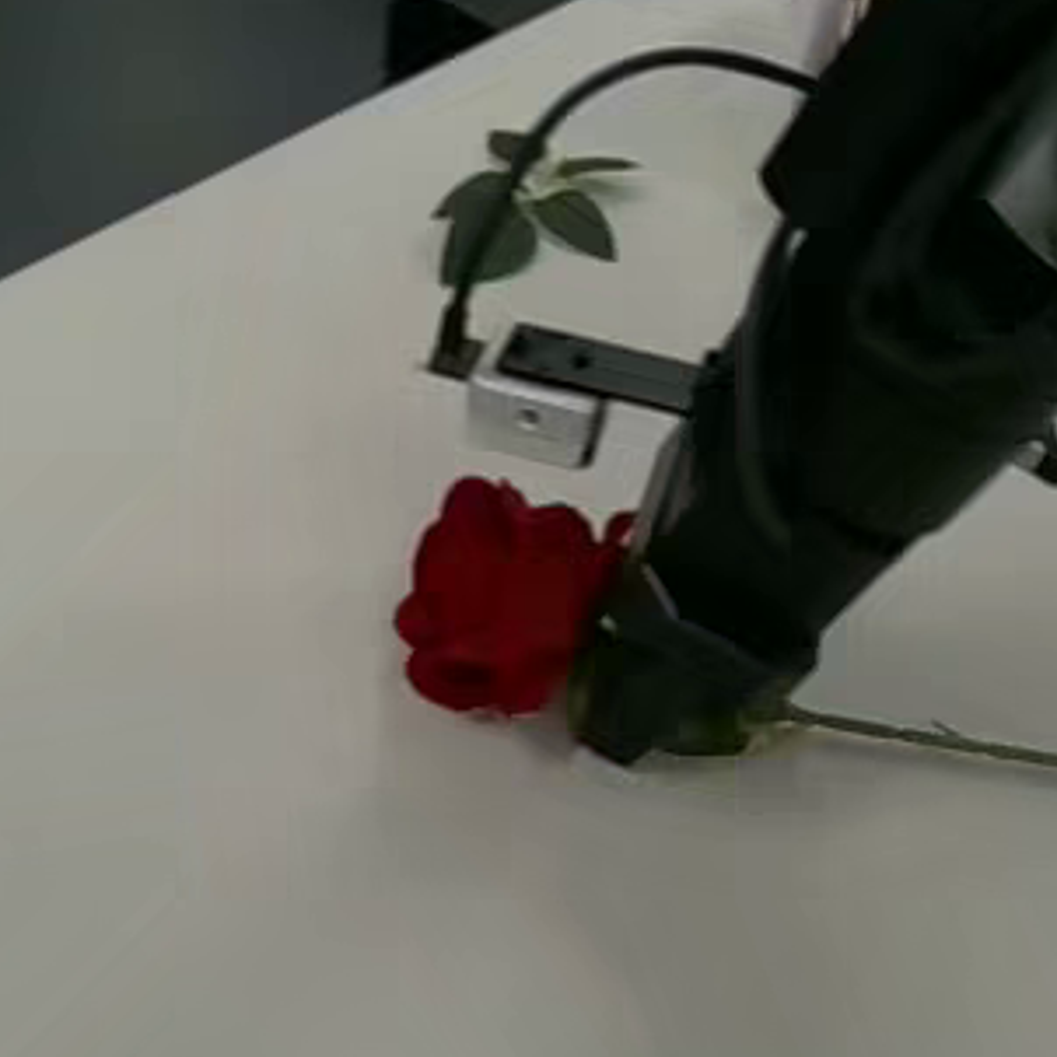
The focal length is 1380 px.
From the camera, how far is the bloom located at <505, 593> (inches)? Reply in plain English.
The bloom located at <505, 593> has a depth from the camera of 17.4 inches.

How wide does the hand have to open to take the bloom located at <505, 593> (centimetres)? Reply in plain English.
A gripper closing on the bloom located at <505, 593> needs an opening of about 6.5 centimetres.

